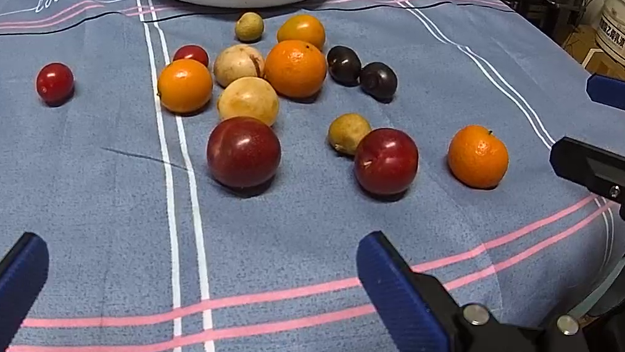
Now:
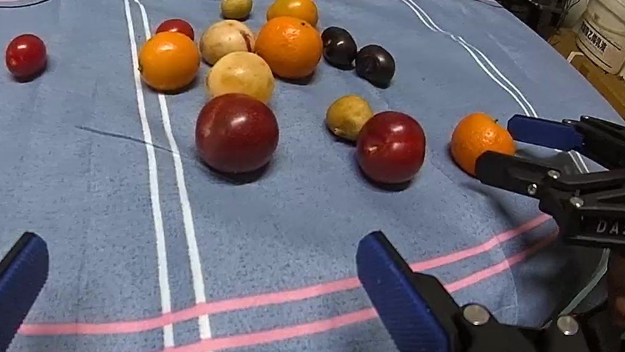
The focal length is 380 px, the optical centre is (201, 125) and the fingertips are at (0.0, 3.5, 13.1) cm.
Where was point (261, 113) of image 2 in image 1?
[264, 135]
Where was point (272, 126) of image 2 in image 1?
[274, 147]
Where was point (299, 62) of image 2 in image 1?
[303, 83]
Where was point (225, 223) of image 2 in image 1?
[230, 233]
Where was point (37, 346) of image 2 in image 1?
[68, 336]
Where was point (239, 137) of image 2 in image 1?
[243, 157]
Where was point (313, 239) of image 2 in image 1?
[307, 246]
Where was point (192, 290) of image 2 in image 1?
[199, 289]
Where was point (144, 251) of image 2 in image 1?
[161, 257]
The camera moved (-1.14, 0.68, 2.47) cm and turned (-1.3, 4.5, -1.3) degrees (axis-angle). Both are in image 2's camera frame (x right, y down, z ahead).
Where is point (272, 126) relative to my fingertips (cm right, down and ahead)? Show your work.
Same point in image 1: (274, 147)
Lens distortion: small
Corrected for the turn = (274, 147) rotated by (1.3, -4.5, 1.3) degrees = (243, 139)
Parallax in x = 243 - 272 = -29 px
Pixels from centre = 243 - 201 = 42 px
Depth = (focal length * move right - pixels from centre * move ahead) / parallax = (380 * (-1.14) - 42 * 2.47) / (-29) = (-433.2 - 103.74) / (-29) = -536.94 / (-29) = 18.5 cm
Right of the camera = (x - centre x) * depth / focal length = (272 - 201) * 18.5 / 380 = 3.5 cm
Down from the camera = (y - centre y) * depth / focal length = (126 - 125) * 18.5 / 380 = 0.0 cm
From the fingertips = (right, down, depth) - fingertips = (3.5, 0.0, 18.5) - (0.0, 3.5, 13.1) = (3.5, -3.5, 5.4) cm
Would closing now pinch that exact spot? no
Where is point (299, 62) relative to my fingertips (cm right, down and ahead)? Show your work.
Same point in image 1: (303, 83)
Lens distortion: small
Corrected for the turn = (303, 83) rotated by (1.3, -4.5, 1.3) degrees = (273, 77)
Parallax in x = 273 - 299 = -26 px
Pixels from centre = 273 - 201 = 72 px
Depth = (focal length * move right - pixels from centre * move ahead) / parallax = (380 * (-1.14) - 72 * 2.47) / (-26) = (-433.2 - 177.84) / (-26) = -611.04 / (-26) = 23.5 cm
Right of the camera: about 6.3 cm
Down from the camera: about -4.0 cm
From the fingertips = (right, down, depth) - fingertips = (6.3, -4.0, 23.5) - (0.0, 3.5, 13.1) = (6.3, -7.5, 10.4) cm
Would closing now pinch that exact spot? no
